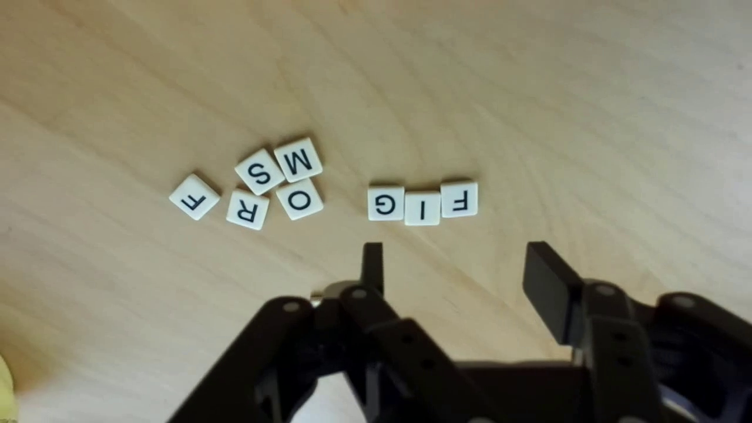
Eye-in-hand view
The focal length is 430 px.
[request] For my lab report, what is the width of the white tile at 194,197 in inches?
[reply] 0.7 inches
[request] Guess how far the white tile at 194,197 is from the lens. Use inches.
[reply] 8.5 inches
